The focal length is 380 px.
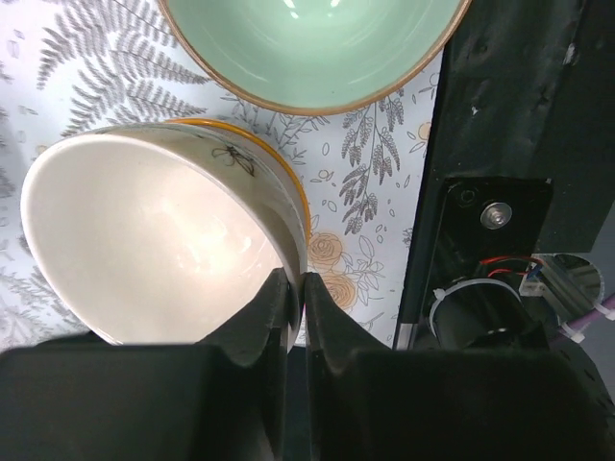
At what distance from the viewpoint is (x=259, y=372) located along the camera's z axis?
63mm

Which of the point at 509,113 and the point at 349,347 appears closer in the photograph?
the point at 349,347

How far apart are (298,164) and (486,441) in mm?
218

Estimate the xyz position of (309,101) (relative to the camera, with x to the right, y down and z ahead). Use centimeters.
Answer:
(0.4, -5.6, 15.7)

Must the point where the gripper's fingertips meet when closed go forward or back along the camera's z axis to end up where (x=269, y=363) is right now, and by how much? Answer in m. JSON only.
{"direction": "back", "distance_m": 0.070}

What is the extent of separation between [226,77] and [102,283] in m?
0.10

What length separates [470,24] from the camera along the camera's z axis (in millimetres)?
197

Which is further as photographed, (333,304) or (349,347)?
(333,304)

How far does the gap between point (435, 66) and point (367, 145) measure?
56 millimetres

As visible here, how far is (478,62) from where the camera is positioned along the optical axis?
20.7cm

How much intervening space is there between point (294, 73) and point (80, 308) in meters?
0.14

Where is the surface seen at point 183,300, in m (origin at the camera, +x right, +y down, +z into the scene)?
(-0.057, 0.032, 0.184)

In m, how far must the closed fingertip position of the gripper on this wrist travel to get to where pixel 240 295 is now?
0.04

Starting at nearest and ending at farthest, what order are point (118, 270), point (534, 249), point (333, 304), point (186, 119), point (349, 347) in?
point (349, 347)
point (333, 304)
point (118, 270)
point (186, 119)
point (534, 249)

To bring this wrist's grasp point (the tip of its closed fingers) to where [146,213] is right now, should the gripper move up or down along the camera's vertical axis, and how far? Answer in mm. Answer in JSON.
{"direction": "up", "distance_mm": 27}

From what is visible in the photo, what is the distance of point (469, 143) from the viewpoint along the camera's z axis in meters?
0.23

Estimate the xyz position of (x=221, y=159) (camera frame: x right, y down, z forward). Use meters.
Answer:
(-0.026, -0.025, 0.126)

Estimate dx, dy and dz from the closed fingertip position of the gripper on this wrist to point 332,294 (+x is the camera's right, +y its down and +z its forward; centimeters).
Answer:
(2.6, 2.8, 14.0)

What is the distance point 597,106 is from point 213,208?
224 mm

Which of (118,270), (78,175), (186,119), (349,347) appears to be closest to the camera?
(349,347)

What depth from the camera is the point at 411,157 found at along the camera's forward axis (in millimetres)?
234

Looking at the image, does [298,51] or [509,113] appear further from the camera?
[509,113]

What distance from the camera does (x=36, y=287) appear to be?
0.29m

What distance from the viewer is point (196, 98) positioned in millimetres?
219

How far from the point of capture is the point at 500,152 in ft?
0.76

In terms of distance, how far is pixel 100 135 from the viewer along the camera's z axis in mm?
118

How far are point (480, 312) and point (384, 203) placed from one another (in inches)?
3.68
